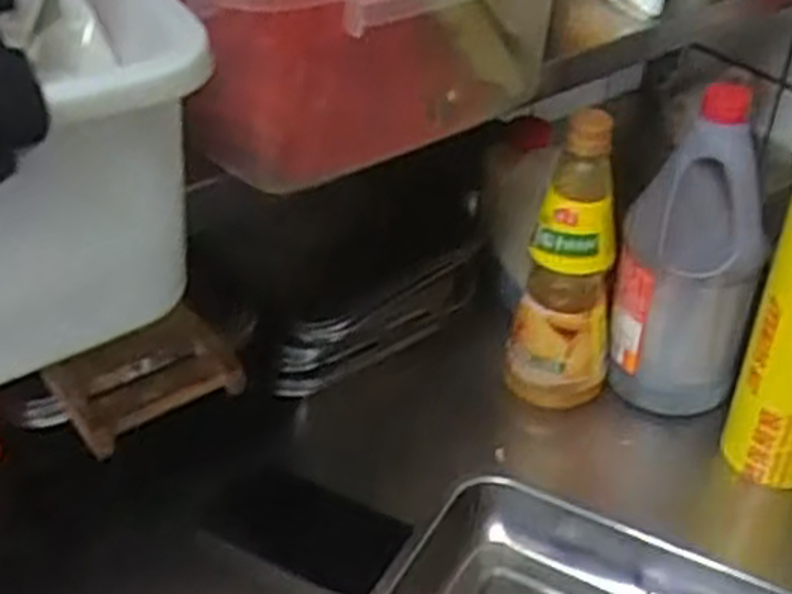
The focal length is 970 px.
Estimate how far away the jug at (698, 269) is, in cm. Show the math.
Edges: (717, 82), (671, 415)
Actual size ~ 28.3 cm
Size in the image = sqrt((717 - 671)**2 + (415 - 82)**2) = 336 px
Depth = focal length * actual size / size in the image = 970 * 28.3 / 336 = 81.7 cm
